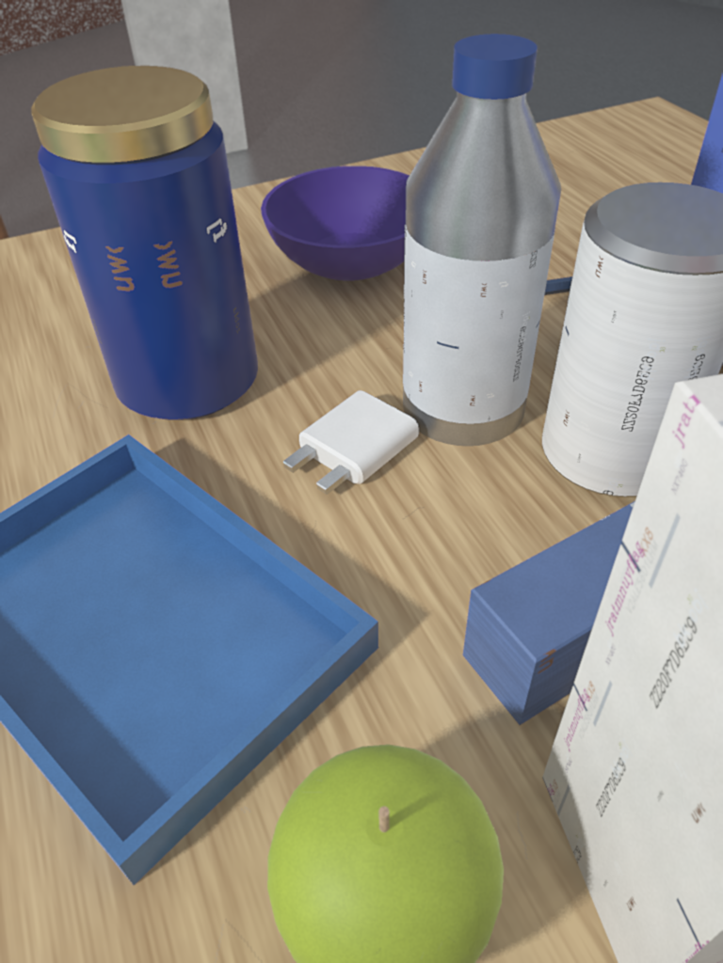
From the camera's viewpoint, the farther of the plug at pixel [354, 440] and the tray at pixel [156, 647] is the plug.
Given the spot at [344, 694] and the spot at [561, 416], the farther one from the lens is the spot at [561, 416].
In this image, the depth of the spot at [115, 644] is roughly 302 millimetres.
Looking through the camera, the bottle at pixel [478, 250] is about 305 millimetres away.
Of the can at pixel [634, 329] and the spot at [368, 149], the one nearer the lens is the can at pixel [634, 329].
